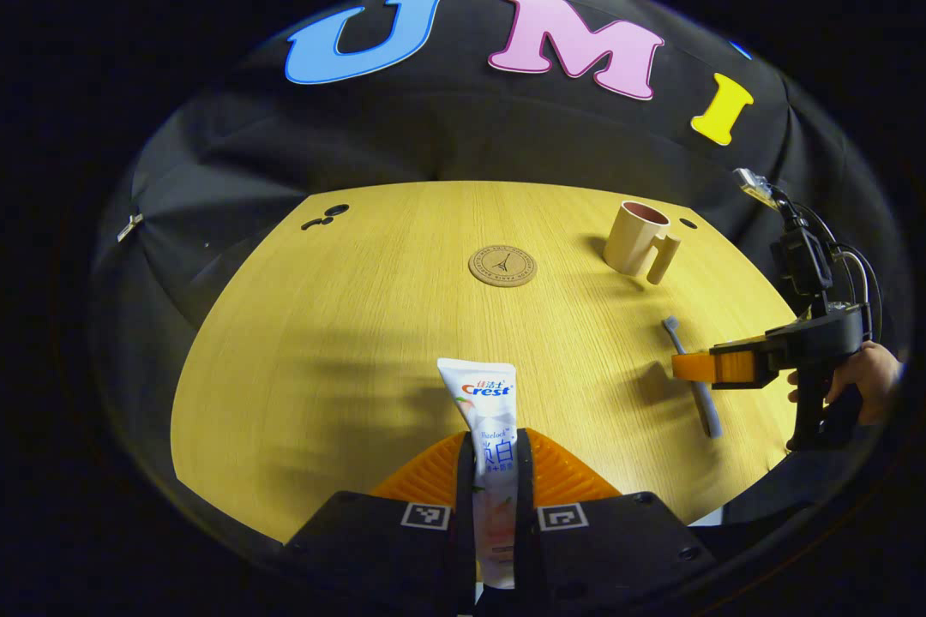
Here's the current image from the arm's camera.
> Can I get the width of the round coaster in metres? A rough figure will do.
~0.09 metres
> How far is the white toothpaste tube from where the picture was taken in metres? A rough figure will do.
~0.13 metres
> Is it the toothbrush or the cup that's closer to the camera?
The toothbrush
> What's the 3D distance the wooden table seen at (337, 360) to the round coaster seen at (502, 264) in metres? A rough figure will do.
~0.25 metres
> In the actual world, the white toothpaste tube seen at (487, 420) is how far from the toothbrush seen at (708, 414) in metres? A rough figure will do.
~0.27 metres
> I'm trying to tell which is farther from the camera, the wooden table or the round coaster.
The round coaster
